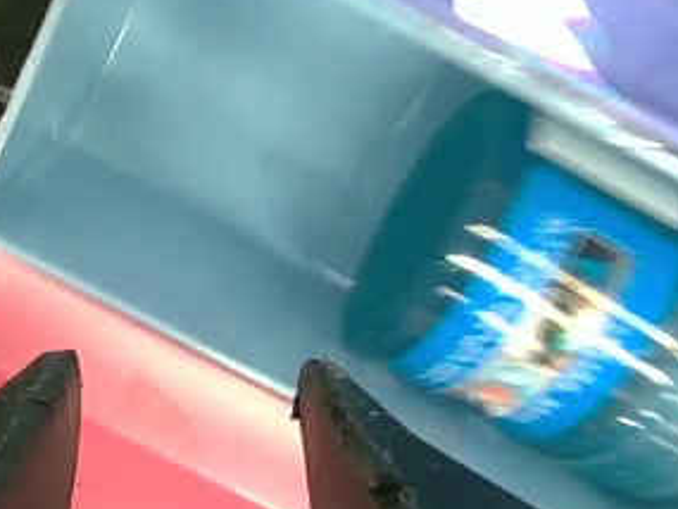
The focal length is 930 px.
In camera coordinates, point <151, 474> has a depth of 25.5 cm.
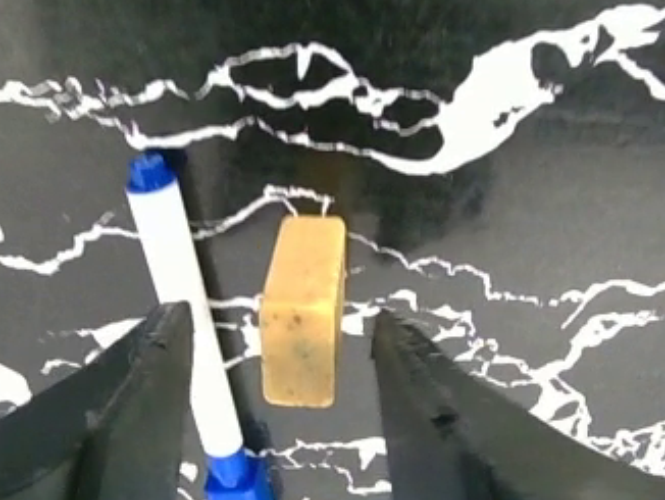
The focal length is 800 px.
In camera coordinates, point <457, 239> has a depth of 16.1 cm.
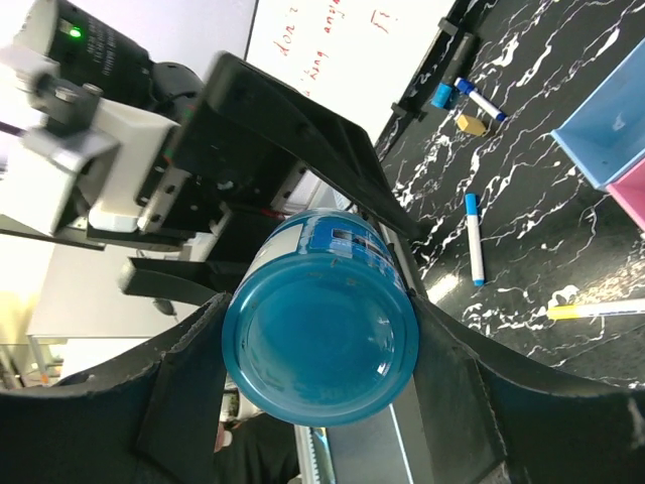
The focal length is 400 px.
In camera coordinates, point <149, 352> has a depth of 8.7 cm.
